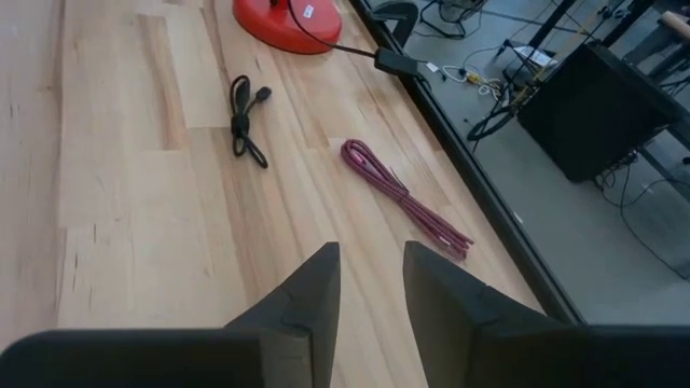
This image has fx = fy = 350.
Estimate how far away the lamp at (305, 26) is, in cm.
47.0
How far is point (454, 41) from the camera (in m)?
2.797
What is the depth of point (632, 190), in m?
2.367
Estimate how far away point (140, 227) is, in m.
0.256
